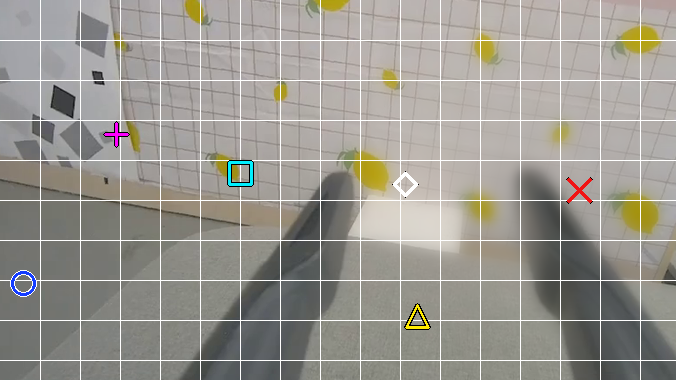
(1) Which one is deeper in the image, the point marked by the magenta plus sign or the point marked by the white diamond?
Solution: The point marked by the magenta plus sign
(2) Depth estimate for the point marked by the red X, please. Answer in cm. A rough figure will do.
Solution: Around 86 cm
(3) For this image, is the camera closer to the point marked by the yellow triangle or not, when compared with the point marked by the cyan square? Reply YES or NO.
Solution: YES
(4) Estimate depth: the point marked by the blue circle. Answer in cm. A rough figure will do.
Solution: Around 102 cm
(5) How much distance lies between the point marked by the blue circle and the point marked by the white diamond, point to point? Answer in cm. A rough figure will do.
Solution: Around 83 cm
